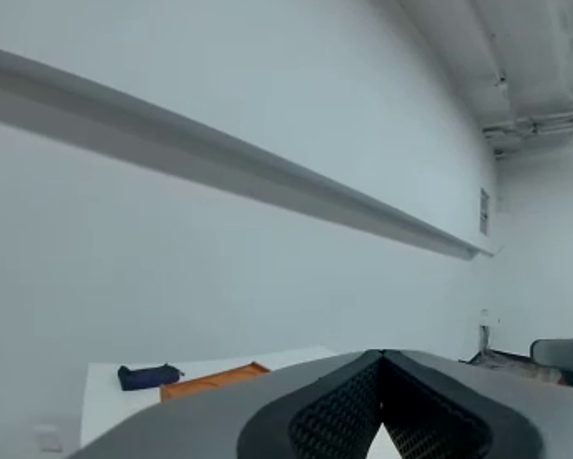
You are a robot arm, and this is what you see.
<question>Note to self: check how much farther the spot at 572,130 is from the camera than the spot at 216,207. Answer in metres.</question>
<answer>0.58</answer>
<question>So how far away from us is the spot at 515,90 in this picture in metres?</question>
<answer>1.78</answer>
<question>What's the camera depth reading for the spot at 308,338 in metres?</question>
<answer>1.22</answer>
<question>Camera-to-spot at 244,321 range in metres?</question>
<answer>1.06</answer>
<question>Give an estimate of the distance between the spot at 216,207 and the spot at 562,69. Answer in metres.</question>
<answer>3.25</answer>
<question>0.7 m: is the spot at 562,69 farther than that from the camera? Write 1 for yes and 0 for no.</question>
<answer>1</answer>
